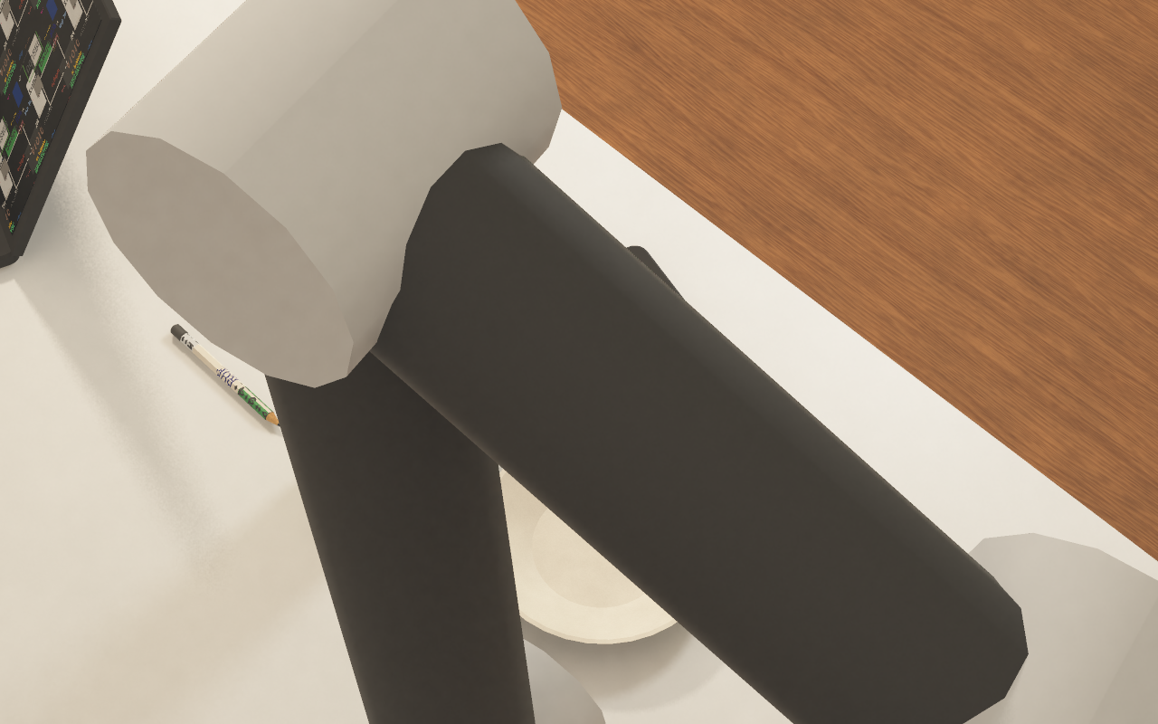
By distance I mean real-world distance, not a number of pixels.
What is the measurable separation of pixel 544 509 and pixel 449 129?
0.666 metres

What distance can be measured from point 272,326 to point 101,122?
86.8cm

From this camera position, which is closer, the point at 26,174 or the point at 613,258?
the point at 613,258

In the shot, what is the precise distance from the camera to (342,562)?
30.35 inches

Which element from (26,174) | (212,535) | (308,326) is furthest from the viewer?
(26,174)

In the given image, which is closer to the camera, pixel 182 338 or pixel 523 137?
pixel 523 137

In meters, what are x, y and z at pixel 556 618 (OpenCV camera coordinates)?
(-0.014, 0.158, 1.180)

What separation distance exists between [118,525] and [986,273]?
3.916 feet

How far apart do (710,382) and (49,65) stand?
808mm

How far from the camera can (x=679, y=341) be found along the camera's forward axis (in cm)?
60.3

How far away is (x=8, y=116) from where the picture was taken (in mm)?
1331

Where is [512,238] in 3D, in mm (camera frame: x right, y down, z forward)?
(-21, -38, 592)

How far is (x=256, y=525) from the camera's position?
4.034ft

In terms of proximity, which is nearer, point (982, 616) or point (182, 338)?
point (982, 616)

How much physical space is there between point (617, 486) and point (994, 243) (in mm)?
1633

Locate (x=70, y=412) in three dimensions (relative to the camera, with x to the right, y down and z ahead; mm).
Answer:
(-339, 33, 1275)

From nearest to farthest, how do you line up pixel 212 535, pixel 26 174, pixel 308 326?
pixel 308 326 < pixel 212 535 < pixel 26 174

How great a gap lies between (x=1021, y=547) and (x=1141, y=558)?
2.045 ft

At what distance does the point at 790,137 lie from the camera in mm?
2240

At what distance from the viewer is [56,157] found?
127.8 centimetres

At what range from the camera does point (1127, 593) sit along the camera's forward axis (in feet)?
2.053

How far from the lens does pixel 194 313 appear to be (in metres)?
0.633

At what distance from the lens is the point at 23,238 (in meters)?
1.324
